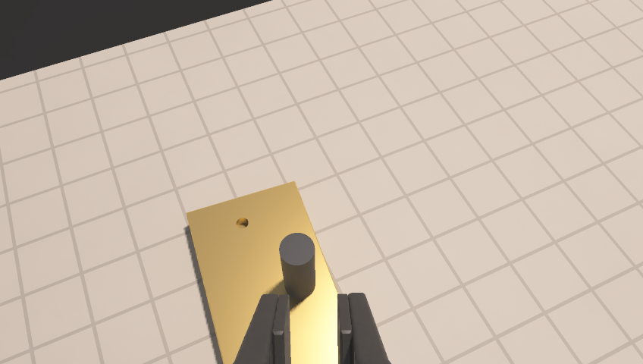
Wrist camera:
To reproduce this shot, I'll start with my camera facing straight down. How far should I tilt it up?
32°
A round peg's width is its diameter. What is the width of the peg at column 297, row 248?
0.013 m
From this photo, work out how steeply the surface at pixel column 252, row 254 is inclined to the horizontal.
0°
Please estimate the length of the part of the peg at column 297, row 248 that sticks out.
0.036 m
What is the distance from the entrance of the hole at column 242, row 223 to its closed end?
0.005 m
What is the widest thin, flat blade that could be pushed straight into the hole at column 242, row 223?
0.006 m
